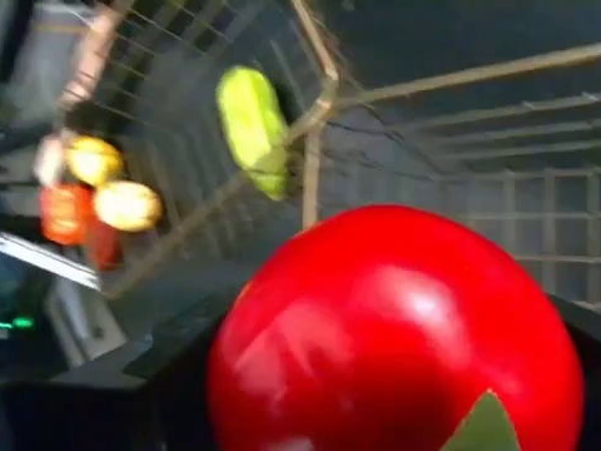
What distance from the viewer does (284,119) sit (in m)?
0.408

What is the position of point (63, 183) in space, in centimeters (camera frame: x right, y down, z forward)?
(-32.3, -5.8, 58.9)

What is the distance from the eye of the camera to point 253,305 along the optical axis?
0.075m

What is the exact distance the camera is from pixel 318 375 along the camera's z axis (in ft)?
0.218

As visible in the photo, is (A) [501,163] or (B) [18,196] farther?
(B) [18,196]

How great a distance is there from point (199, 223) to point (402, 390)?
1.443 feet

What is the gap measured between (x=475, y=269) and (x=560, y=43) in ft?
0.900

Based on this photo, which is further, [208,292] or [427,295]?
[208,292]

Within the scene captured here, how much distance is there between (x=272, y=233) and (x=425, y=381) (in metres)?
0.360

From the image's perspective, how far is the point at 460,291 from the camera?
66 mm

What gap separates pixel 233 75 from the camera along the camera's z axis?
39.4 cm

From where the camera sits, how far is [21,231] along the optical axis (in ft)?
1.990

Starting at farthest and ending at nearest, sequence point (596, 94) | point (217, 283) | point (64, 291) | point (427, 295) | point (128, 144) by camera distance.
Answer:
point (64, 291), point (128, 144), point (217, 283), point (596, 94), point (427, 295)

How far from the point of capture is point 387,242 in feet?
0.237

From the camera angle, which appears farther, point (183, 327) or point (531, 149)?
point (531, 149)

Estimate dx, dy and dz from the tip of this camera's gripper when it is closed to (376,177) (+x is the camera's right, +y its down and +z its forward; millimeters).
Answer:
(44, -60, 237)

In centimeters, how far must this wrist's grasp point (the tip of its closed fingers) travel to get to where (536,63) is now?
12.7

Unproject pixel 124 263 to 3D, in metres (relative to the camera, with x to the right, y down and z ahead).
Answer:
(-0.243, 0.053, 0.590)

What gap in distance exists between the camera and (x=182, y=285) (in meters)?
0.509

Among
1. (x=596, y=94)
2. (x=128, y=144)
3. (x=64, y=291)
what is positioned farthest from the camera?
(x=64, y=291)

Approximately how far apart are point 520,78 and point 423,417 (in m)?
0.286

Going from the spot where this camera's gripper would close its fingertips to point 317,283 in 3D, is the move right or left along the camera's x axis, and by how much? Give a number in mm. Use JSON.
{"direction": "left", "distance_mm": 19}

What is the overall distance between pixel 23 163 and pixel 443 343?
2.370 ft

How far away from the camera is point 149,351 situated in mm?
69

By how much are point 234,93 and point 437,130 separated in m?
0.191

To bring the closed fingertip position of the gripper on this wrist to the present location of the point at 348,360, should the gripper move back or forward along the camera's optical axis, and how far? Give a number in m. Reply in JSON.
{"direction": "back", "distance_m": 0.042}

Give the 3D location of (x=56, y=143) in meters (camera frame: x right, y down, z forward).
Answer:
(-0.324, -0.110, 0.575)
